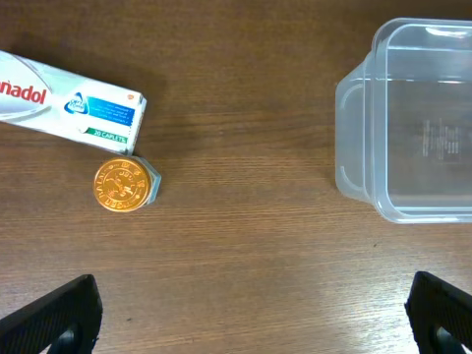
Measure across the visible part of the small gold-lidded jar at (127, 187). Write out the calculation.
Real size: about 3.8 cm
Endpoints: (127, 157), (127, 210)
Size in pixels = 210 - 157 = 53 px
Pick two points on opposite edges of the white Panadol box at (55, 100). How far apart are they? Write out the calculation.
Real size: about 4.9 cm
Endpoints: (46, 132), (64, 71)
Size in pixels = sqrt((64 - 46)^2 + (132 - 71)^2) = 64 px
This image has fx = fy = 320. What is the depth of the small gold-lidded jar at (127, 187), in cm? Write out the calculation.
Distance = focal length * real size / size in pixels = 320 * 3.8 / 53 = 22.9 cm
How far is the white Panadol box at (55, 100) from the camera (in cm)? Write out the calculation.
Distance = focal length * real size / size in pixels = 320 * 4.9 / 64 = 24.5 cm
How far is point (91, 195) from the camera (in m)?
0.273
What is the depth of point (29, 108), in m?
0.239
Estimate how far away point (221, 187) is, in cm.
28.8
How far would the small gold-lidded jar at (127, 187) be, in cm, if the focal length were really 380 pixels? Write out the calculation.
Distance = focal length * real size / size in pixels = 380 * 3.8 / 53 = 27.2 cm
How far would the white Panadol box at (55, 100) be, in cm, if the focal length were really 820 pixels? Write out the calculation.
Distance = focal length * real size / size in pixels = 820 * 4.9 / 64 = 62.8 cm
